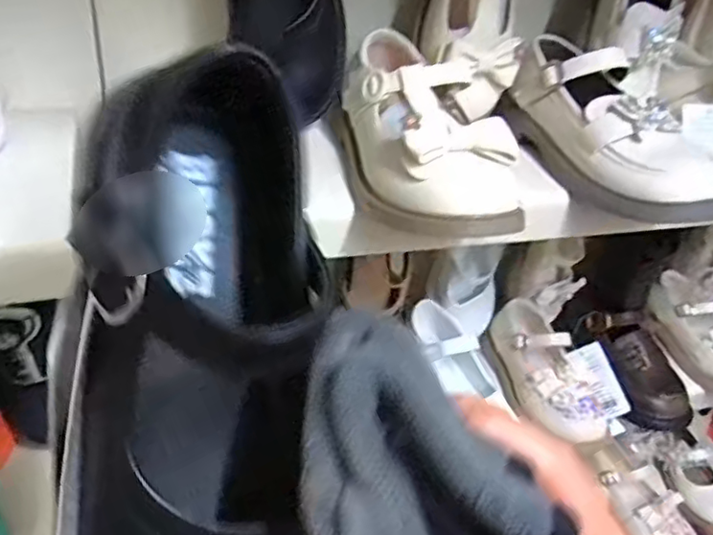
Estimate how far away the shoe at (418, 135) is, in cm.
43.8
